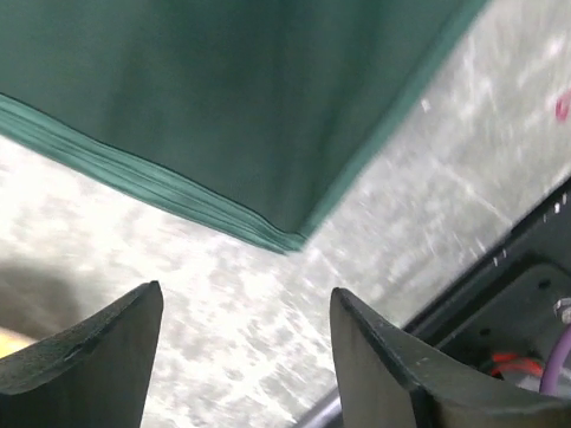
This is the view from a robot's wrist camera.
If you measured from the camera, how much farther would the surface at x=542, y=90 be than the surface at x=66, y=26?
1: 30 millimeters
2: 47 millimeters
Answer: 1
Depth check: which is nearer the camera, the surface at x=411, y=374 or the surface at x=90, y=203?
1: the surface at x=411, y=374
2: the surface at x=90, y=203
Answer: 1
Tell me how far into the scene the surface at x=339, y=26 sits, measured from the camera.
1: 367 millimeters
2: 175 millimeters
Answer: 2
